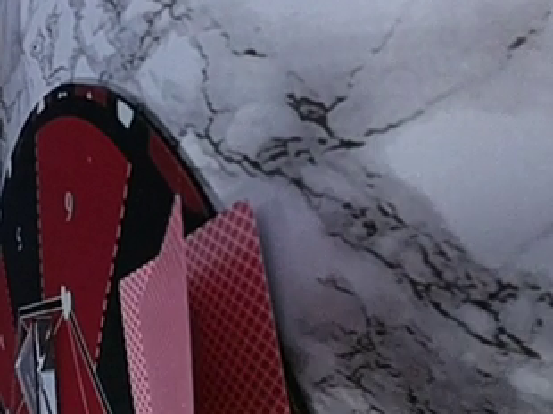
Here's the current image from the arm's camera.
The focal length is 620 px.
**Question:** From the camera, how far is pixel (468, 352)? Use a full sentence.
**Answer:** Looking through the camera, pixel (468, 352) is about 0.09 meters away.

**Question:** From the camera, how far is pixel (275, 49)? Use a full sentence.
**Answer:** Looking through the camera, pixel (275, 49) is about 0.13 meters away.

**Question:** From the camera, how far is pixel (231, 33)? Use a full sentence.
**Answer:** Looking through the camera, pixel (231, 33) is about 0.14 meters away.

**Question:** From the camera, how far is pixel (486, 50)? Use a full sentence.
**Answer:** Looking through the camera, pixel (486, 50) is about 0.08 meters away.

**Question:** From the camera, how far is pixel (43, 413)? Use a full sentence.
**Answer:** Looking through the camera, pixel (43, 413) is about 0.30 meters away.

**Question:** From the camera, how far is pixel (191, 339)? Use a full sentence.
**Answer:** Looking through the camera, pixel (191, 339) is about 0.15 meters away.

